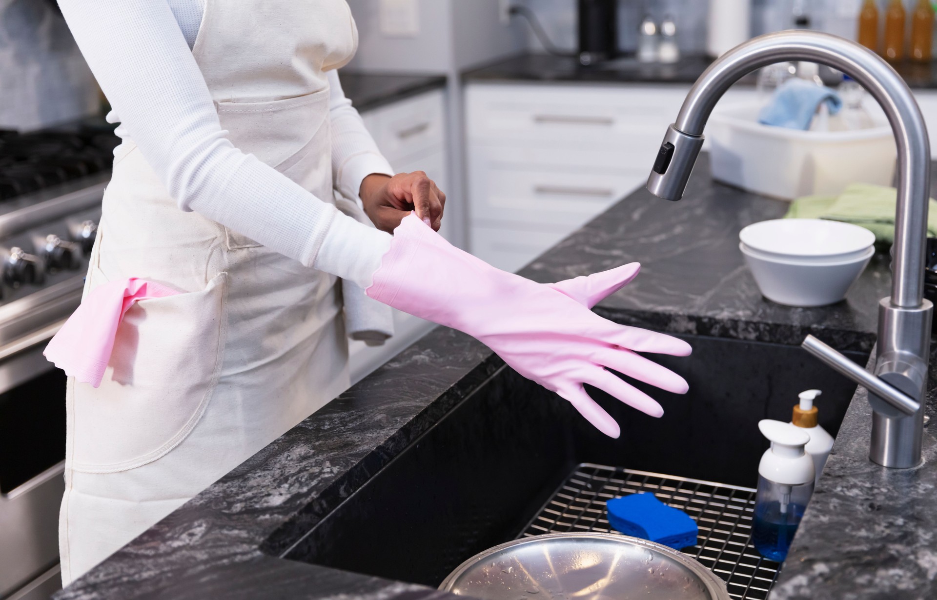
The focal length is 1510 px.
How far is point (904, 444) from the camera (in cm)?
137.9
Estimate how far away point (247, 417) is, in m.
1.666
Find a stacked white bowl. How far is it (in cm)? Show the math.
Location: (806, 258)
Edge pixels: (745, 258), (870, 258)
Size in the image = 870 - 745 = 125 px
Real size: about 15.0 cm
Distance from the camera = focal length * real size / size in the image = 1510 * 15.0 / 125 = 181.2 cm
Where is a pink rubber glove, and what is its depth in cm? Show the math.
Location: (528, 320)
Edge pixels: (385, 255), (686, 390)
Size in the image = sqrt((686 - 385)^2 + (390 - 255)^2) = 330 px
Real size: about 31.1 cm
Distance from the camera = focal length * real size / size in the image = 1510 * 31.1 / 330 = 142.3 cm
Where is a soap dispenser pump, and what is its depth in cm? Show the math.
Location: (782, 489)
Edge pixels: (772, 560), (789, 423)
Size in the image = sqrt((789 - 772)^2 + (560 - 423)^2) = 138 px
Real size: about 14.0 cm
Distance from the camera = focal length * real size / size in the image = 1510 * 14.0 / 138 = 153.2 cm
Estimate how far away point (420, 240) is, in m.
1.423
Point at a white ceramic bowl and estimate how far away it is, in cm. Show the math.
Location: (804, 278)
Edge pixels: (751, 273), (857, 278)
Size in the image = sqrt((857 - 751)^2 + (278 - 273)^2) = 106 px
Real size: about 12.6 cm
Distance from the camera = focal length * real size / size in the image = 1510 * 12.6 / 106 = 179.5 cm
